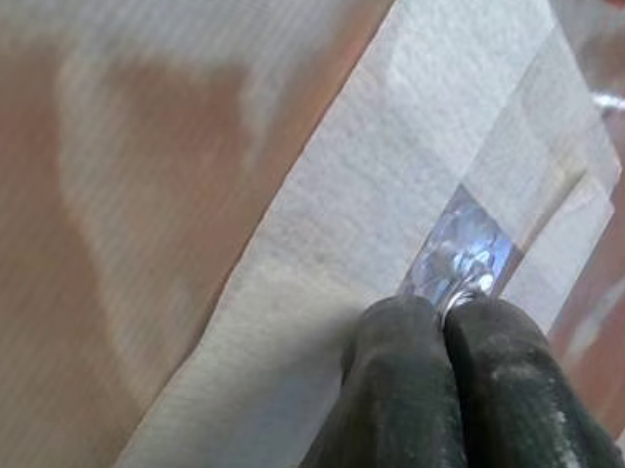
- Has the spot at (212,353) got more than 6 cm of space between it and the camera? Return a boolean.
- true
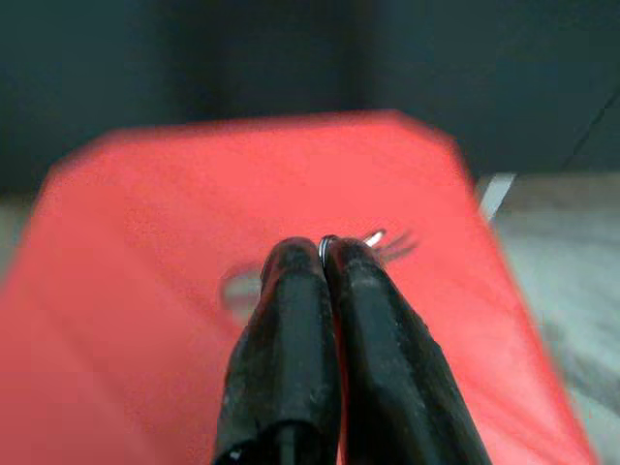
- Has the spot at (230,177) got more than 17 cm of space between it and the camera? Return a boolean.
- true
